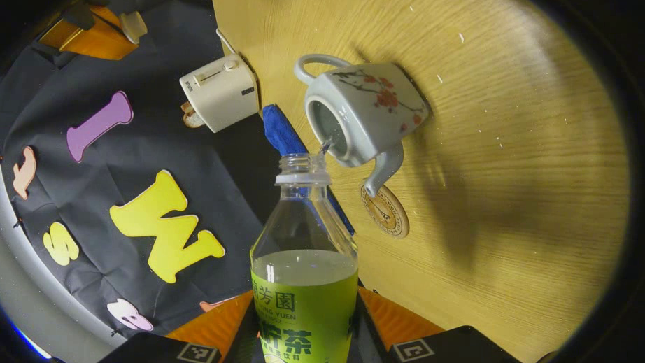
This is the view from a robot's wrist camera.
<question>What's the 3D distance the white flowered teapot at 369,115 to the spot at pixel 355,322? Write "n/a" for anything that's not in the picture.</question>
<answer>4.9in</answer>
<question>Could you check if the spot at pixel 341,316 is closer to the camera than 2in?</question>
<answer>no</answer>
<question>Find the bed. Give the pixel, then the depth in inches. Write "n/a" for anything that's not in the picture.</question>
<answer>n/a</answer>
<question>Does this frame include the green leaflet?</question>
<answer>no</answer>
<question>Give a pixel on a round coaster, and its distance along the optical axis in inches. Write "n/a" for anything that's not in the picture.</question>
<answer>385,210, 10.3in</answer>
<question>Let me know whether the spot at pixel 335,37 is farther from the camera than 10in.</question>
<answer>no</answer>
